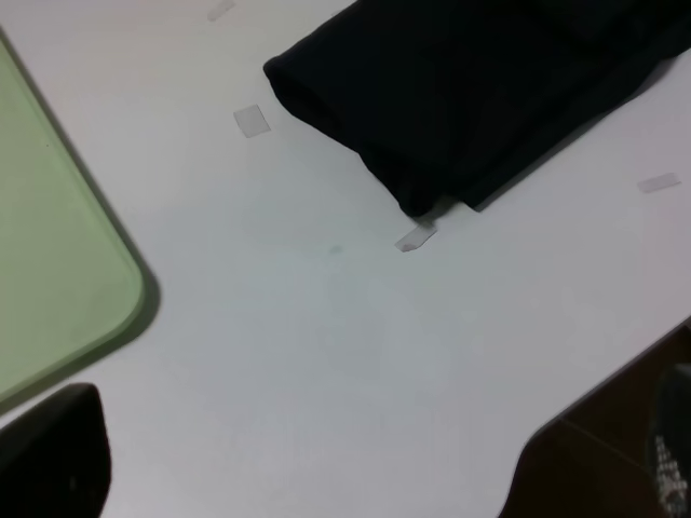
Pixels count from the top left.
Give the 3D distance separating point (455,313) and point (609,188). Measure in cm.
14.3
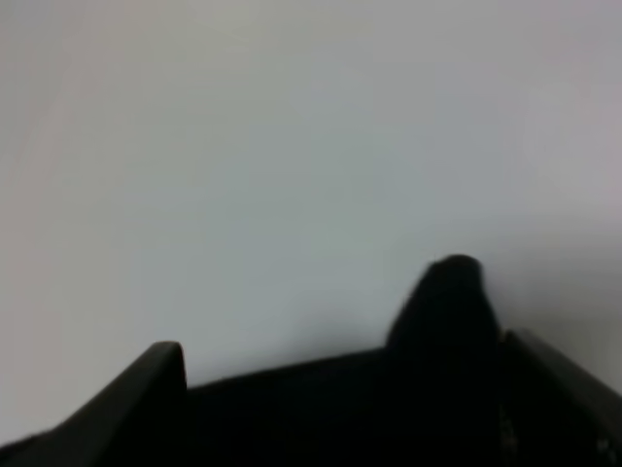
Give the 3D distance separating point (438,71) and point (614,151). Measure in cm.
9.2
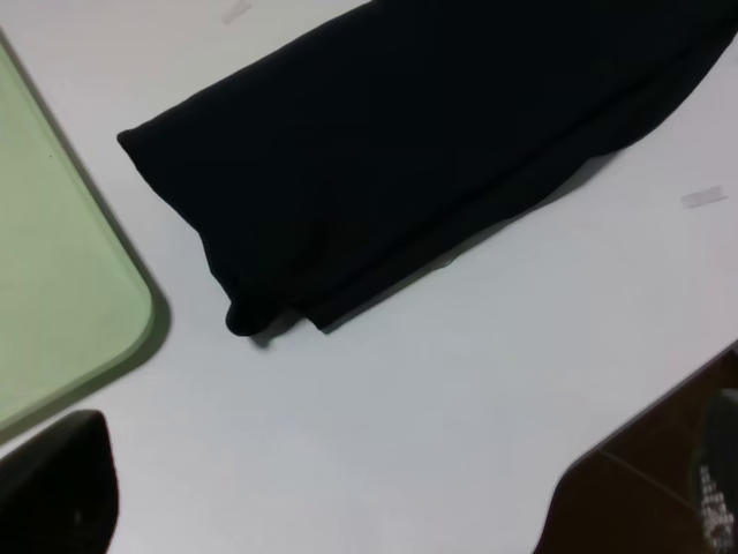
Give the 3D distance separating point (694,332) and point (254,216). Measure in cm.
26.7
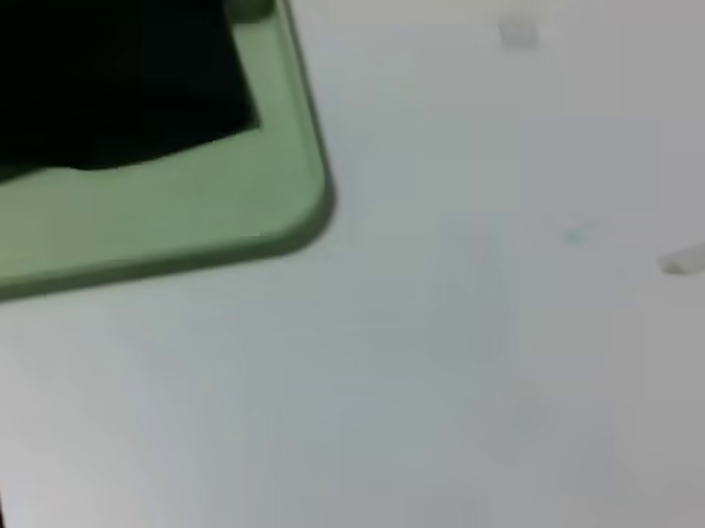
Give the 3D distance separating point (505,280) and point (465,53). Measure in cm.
14.4
